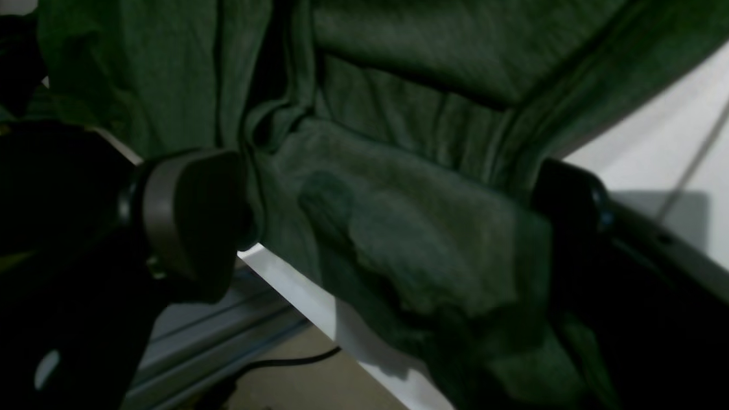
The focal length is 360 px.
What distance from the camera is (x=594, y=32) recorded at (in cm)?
6.9

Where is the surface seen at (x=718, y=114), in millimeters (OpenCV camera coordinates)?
(76, -19, 73)

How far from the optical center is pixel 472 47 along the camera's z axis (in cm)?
8.4

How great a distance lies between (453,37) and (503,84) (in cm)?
1.7

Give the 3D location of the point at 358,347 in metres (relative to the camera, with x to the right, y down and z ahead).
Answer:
(-0.002, 0.060, 0.149)

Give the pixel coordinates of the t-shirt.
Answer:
(414, 249)

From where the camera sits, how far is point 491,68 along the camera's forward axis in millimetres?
83

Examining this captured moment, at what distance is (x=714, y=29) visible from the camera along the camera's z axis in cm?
6.6

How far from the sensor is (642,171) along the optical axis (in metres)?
0.083

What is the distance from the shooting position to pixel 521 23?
0.077m

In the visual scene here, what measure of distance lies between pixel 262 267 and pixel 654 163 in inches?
6.26

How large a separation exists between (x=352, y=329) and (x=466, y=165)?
0.088 metres

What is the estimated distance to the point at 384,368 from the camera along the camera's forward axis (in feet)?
0.483

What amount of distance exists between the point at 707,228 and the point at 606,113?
0.128ft

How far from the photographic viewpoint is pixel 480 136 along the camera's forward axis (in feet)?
0.296
